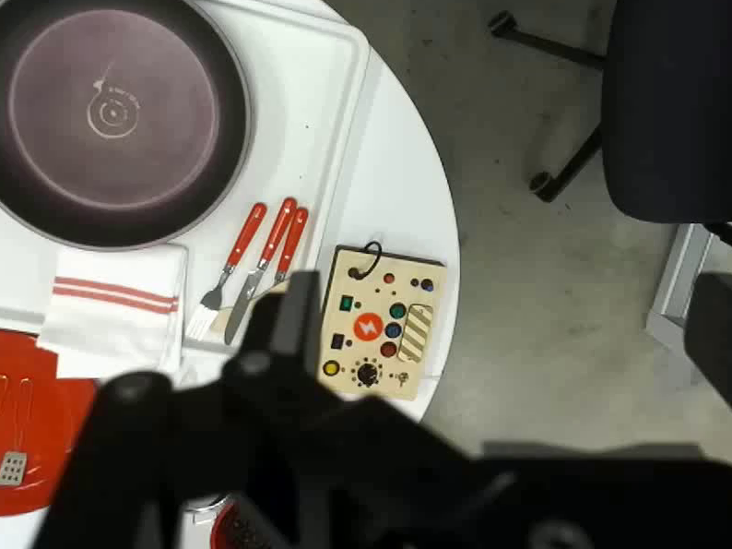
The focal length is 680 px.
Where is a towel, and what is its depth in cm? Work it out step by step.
Location: (112, 326)
Endpoints: (48, 311), (183, 311)
Apparent size = 183 − 48 = 135 px
Real size ≈ 16.1 cm
Depth = focal length × real size ÷ apparent size = 680 × 16.1 ÷ 135 = 81.1 cm
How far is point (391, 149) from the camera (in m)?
0.848
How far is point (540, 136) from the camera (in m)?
1.612
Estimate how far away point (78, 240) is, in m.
0.771
